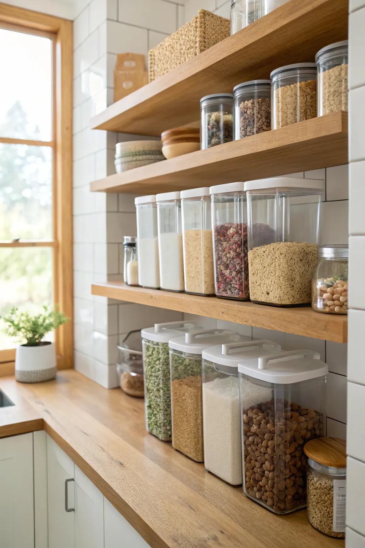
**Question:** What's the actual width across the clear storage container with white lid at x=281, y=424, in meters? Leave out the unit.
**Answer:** 0.15

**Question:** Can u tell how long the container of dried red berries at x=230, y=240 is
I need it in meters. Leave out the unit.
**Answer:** 0.22

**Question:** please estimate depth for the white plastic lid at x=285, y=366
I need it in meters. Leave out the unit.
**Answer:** 1.36

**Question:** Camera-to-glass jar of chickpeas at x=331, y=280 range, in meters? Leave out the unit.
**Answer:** 1.23

